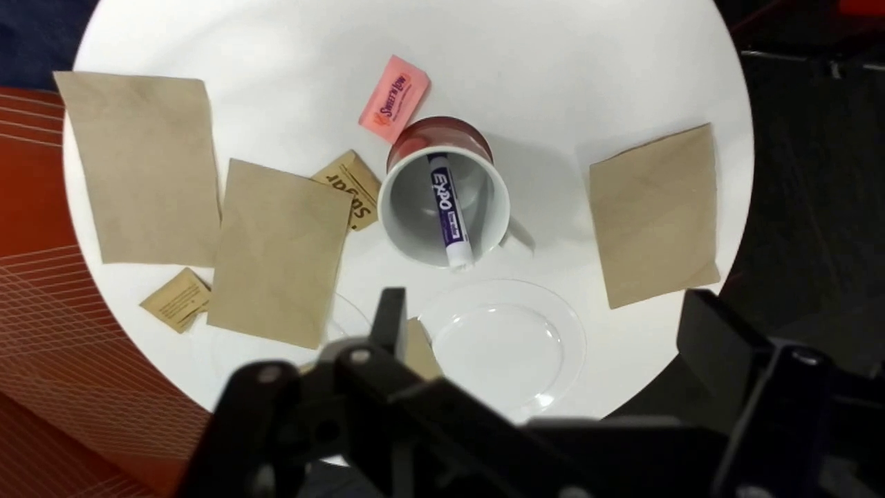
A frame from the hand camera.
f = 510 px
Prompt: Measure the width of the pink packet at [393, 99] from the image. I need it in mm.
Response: 35 mm

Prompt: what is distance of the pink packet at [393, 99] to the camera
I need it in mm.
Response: 397 mm

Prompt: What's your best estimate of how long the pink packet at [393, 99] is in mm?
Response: 61 mm

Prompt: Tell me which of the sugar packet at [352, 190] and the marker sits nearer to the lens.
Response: the marker

